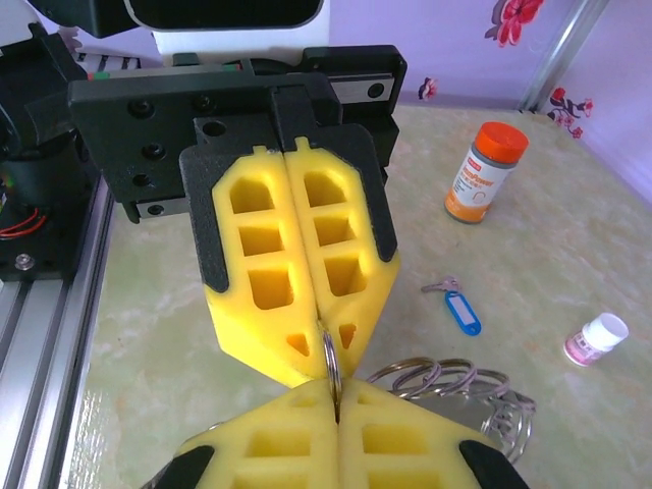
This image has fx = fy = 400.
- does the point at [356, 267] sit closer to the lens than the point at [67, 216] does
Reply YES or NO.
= YES
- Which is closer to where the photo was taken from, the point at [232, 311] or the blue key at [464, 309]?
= point at [232, 311]
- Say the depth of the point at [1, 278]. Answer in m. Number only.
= 0.319
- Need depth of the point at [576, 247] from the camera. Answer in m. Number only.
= 0.484
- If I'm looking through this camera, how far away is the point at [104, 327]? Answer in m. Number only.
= 0.309
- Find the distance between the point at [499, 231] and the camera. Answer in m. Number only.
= 0.477
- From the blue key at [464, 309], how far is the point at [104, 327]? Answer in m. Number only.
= 0.314
